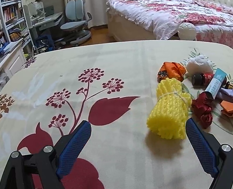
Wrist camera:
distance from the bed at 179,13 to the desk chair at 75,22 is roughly 76.5 in
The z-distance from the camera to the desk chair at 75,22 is 79.4 in.
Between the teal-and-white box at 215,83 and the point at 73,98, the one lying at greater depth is the point at 73,98.
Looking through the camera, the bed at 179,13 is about 24.5 in away.
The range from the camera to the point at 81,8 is 75.9 in.
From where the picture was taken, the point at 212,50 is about 12.0 in away.
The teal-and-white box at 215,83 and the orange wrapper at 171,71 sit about 3.0 in from each other.
